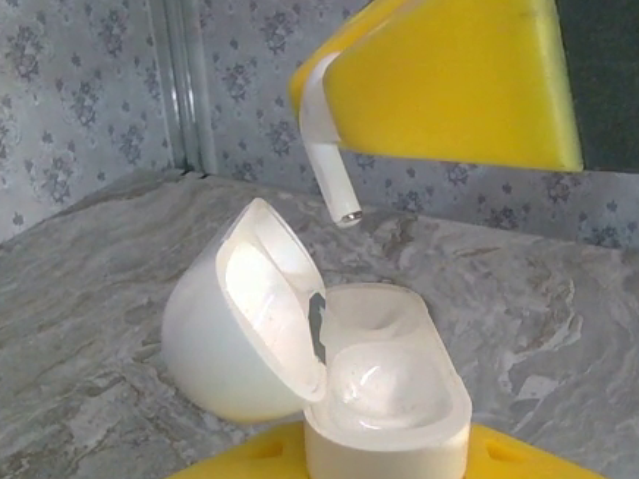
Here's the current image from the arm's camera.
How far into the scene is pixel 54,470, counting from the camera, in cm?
Around 34.6 centimeters
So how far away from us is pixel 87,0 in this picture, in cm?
Around 62.0 centimeters
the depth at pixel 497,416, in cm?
Around 36.9 centimeters
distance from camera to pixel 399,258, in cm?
Around 54.4 centimeters
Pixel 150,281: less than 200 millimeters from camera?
No
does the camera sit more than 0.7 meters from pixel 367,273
No
